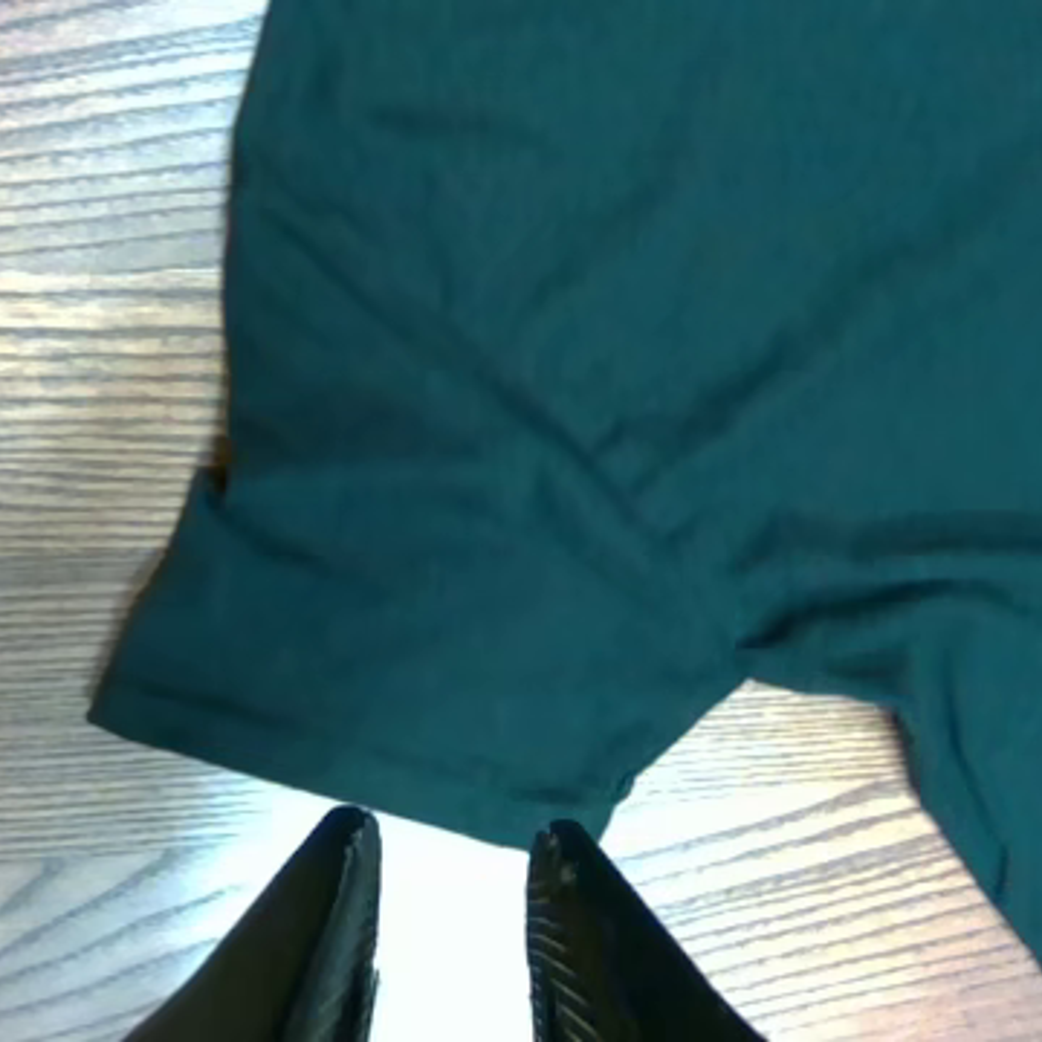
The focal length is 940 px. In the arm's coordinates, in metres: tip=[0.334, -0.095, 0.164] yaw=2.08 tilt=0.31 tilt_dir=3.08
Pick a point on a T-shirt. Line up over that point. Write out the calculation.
T-shirt: at (808, 322)
Going straight down, the gripper lands at: (354, 525)
Offset right in the image: about 0.131 m
Offset up in the image: about 0.058 m
Image right, in the arm's axes = (cos(yaw), sin(yaw)) = (cos(2.08), sin(2.08)) = (-0.487, 0.873)
Image up, in the arm's axes = (-sin(yaw), cos(yaw)) = (-0.873, -0.487)
Move = offset right * image right + offset up * image up = 0.131 * (-0.487, 0.873) + 0.058 * (-0.873, -0.487) = (-0.114, 0.086) m
Goal = tip + move = (0.334, -0.095) + (-0.114, 0.086) = (0.220, -0.009) m
Length of the move = sqrt((-0.114)^2 + 0.086^2) = 0.143 m
Lined up already (within 0.02 m)? 0.143 >= 0.02, so no
